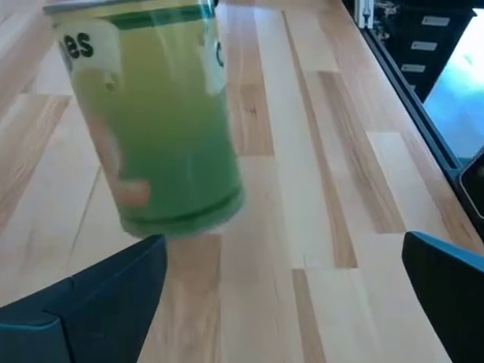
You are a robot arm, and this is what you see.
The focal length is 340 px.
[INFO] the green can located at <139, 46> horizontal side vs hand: left
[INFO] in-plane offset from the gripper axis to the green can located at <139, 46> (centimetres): 5.2 to the left, then 6.3 up
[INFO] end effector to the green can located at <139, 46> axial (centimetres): 3.4
